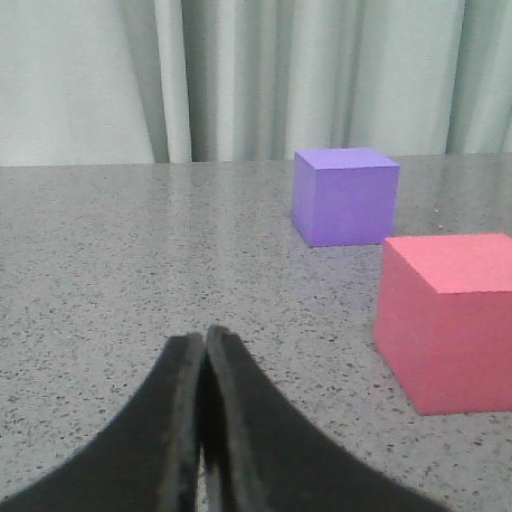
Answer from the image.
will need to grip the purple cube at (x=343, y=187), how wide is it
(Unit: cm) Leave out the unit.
7.8
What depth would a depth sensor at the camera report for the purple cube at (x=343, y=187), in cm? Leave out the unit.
38.7
